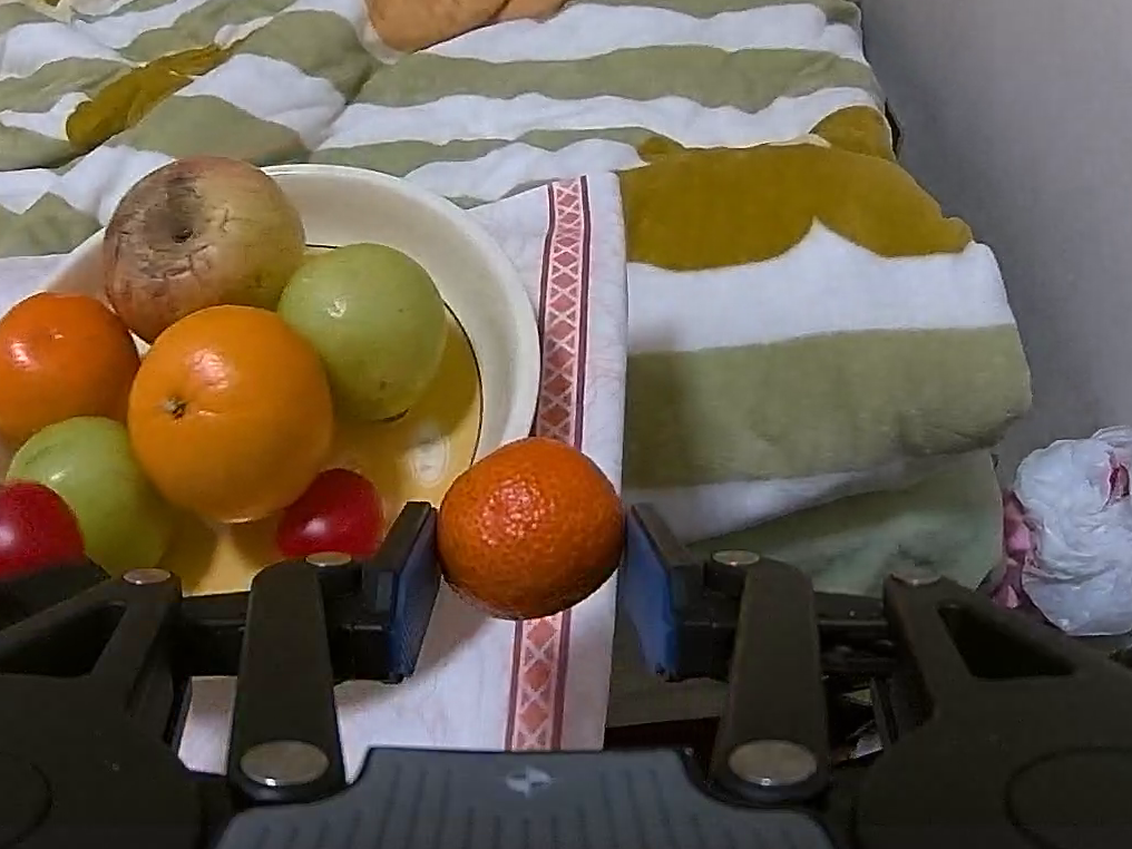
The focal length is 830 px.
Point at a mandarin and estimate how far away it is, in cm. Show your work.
Position in the image: (532, 527)
Opposite edges: (448, 583), (609, 481)
Size in the image = √((609 - 448)² + (583 - 481)²) = 191 px
Real size ≈ 3.1 cm
Depth = focal length × real size / size in the image = 830 × 3.1 / 191 = 13.5 cm
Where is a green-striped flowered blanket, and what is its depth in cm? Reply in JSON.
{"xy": [403, 65], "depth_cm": 76.3}
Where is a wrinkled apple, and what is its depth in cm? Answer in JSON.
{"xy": [203, 245], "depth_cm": 25.0}
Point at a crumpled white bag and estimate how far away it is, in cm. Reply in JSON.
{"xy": [1094, 527], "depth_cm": 49.0}
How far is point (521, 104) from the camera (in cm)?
70.5
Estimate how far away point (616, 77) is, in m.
0.709
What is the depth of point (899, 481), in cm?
44.0
